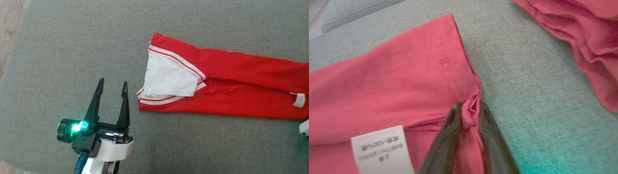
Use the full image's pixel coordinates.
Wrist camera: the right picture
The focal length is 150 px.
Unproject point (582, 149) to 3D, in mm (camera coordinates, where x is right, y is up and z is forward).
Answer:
(65, -34, 74)

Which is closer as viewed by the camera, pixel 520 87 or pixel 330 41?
pixel 520 87

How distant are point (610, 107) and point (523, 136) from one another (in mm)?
54

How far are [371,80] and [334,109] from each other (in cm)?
3.8

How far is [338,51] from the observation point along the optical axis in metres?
0.200

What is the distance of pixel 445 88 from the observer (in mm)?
104

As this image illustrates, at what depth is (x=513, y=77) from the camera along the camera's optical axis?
0.346 feet

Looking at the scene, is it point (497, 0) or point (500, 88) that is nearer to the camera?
point (500, 88)

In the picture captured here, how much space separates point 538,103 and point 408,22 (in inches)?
6.69

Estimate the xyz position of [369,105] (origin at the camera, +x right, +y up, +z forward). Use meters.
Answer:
(-0.072, -0.015, 0.112)

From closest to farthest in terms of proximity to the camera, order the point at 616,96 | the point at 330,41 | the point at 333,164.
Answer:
the point at 616,96
the point at 333,164
the point at 330,41

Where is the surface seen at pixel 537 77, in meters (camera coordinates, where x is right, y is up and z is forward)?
(0.052, 0.007, 0.102)

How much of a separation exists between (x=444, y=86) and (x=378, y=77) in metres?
0.057

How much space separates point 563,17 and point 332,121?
18.8cm

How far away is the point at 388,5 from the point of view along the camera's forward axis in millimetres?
377

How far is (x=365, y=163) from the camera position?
0.080 meters

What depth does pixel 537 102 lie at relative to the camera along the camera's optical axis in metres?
0.092

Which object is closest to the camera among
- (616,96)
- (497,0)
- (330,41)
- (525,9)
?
(616,96)

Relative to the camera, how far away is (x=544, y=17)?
119mm

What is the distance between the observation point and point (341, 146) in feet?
0.350

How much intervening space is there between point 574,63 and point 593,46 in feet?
0.077

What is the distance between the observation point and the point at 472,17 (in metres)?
0.158

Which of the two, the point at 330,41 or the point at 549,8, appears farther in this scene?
the point at 330,41
